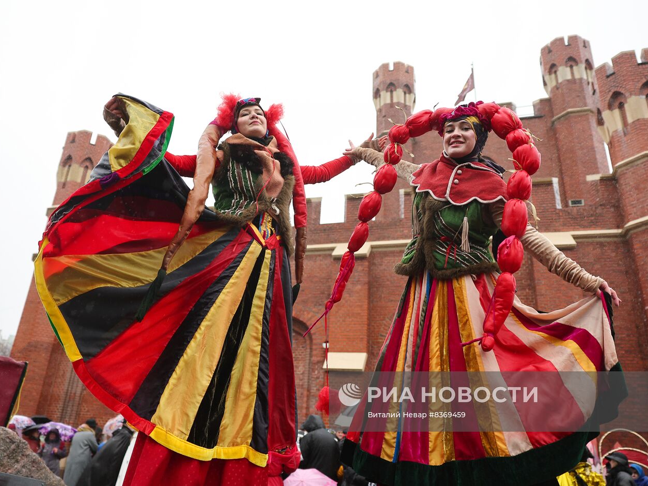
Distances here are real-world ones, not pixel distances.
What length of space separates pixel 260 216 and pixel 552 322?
1.83 m

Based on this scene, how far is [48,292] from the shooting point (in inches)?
104

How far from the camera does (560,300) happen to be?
10334 millimetres

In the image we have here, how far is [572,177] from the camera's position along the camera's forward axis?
1575cm

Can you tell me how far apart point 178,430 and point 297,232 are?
150 centimetres

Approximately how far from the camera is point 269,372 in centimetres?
292

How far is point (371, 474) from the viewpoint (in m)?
2.58

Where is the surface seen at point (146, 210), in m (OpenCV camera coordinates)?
(-1.08, -0.20, 3.05)

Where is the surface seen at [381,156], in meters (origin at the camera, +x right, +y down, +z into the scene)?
(0.44, -0.66, 3.80)

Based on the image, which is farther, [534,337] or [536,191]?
[536,191]

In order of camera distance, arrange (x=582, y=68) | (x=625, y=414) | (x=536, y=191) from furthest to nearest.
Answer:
(x=582, y=68) → (x=536, y=191) → (x=625, y=414)

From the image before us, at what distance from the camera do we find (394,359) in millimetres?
2891

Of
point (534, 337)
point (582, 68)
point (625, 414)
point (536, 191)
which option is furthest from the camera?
point (582, 68)

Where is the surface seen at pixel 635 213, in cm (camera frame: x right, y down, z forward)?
(657, -62, 1047)

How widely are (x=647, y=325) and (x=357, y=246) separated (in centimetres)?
920

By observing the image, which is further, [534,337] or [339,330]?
[339,330]

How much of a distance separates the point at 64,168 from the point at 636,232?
16.4m

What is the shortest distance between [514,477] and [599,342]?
2.69ft

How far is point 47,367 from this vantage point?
13.8 m

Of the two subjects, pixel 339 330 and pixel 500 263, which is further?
pixel 339 330

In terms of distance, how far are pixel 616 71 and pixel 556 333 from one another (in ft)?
40.4

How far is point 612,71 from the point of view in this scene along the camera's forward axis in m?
12.4

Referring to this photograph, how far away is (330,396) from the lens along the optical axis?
317 cm
